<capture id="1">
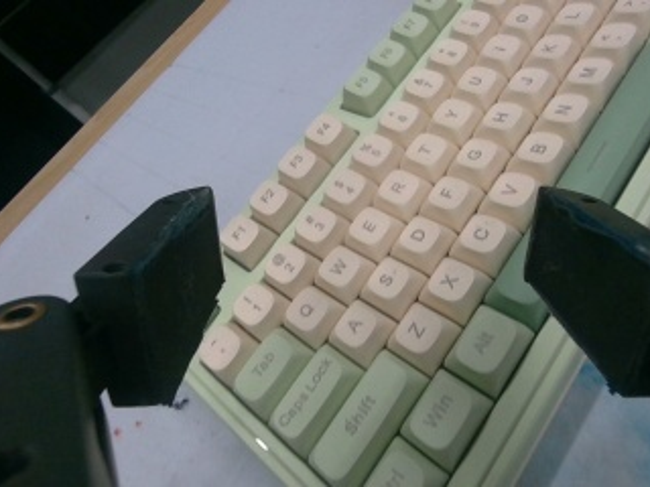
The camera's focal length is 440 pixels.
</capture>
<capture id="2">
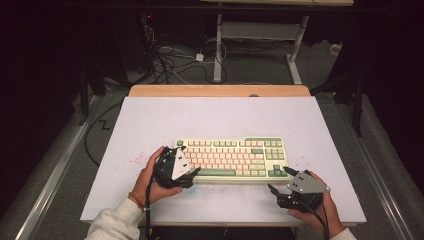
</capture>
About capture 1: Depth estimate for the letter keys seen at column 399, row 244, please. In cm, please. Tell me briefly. Depth: 15.2 cm.
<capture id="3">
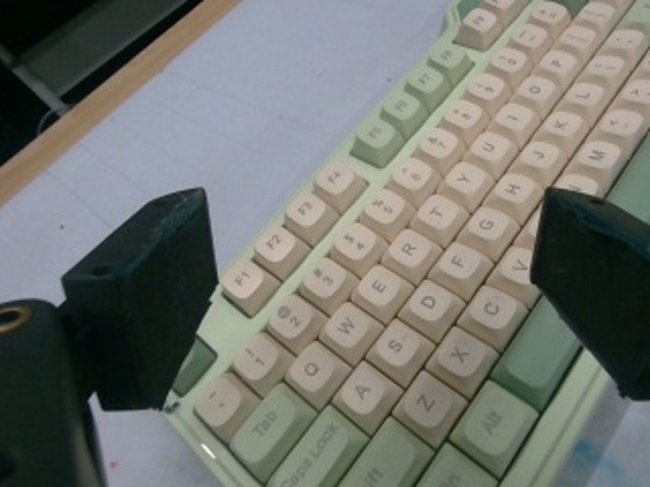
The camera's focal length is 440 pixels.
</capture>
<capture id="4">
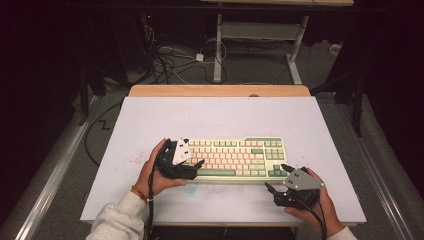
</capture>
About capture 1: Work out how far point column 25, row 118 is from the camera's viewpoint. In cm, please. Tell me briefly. Roughly 141.2 cm from the viewpoint.
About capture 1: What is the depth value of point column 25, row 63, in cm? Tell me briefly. I'd say 134.5 cm.
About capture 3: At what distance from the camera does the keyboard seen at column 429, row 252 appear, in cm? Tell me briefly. Around 16.3 cm.
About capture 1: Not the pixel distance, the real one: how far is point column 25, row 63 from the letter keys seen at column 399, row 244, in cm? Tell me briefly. About 158.8 cm apart.
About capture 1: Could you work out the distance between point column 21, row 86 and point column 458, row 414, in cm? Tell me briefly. My estimate is 165.0 cm.
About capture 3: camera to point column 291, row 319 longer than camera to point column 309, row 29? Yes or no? no
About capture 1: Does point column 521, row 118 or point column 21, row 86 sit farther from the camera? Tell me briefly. I'd go with point column 21, row 86.
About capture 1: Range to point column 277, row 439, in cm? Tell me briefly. The depth is 14.2 cm.
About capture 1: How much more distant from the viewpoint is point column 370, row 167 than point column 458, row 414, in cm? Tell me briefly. It's 5.4 cm farther away.
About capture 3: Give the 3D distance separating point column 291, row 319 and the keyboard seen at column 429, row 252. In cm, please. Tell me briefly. Estimated: 5.7 cm.
